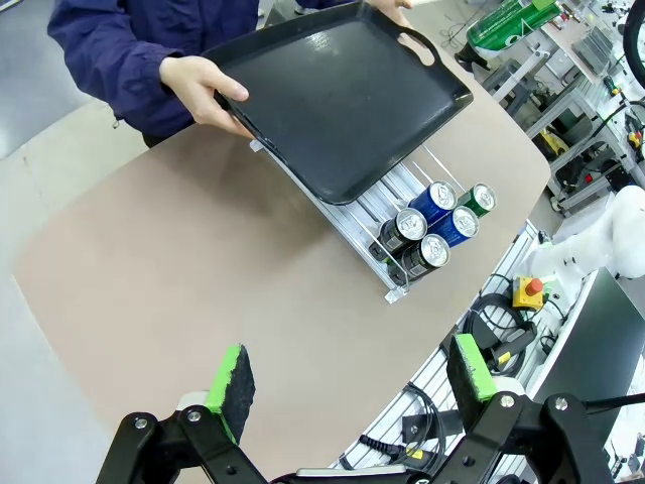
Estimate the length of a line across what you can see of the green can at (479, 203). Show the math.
Physical size ≈ 4.9 cm
Edge pixels: (468, 189), (487, 212)
Size in pixels = √((487 − 468)² + (212 − 189)²) = 30 px
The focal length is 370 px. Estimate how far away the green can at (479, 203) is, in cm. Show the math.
Depth = focal length × physical size / size in pixels = 370 × 4.9 / 30 = 60.4 cm
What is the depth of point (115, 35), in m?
0.43
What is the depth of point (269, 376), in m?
0.52
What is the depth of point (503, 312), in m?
0.86
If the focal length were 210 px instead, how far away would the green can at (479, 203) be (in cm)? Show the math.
Depth = focal length × physical size / size in pixels = 210 × 4.9 / 30 = 34.3 cm
